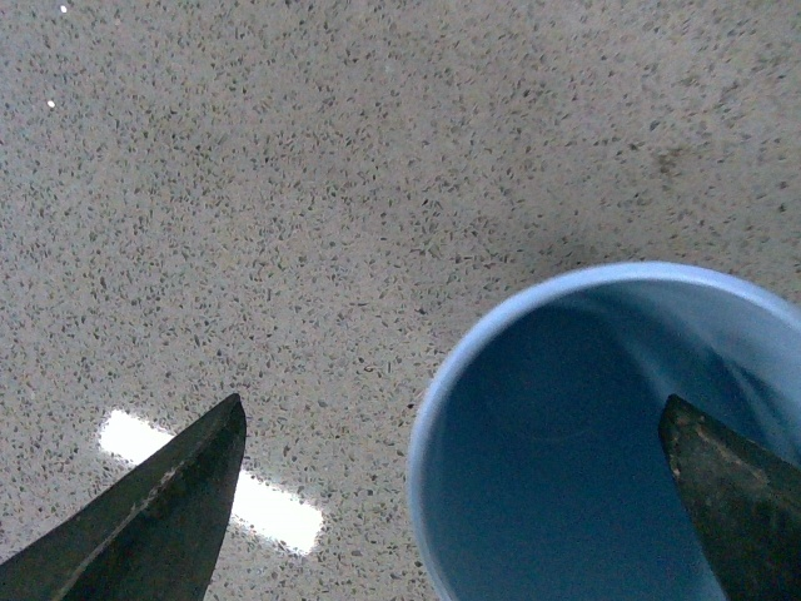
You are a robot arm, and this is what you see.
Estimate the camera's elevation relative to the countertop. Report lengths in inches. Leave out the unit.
7.6
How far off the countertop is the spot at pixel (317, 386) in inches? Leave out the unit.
0.0
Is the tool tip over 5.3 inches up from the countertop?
No.
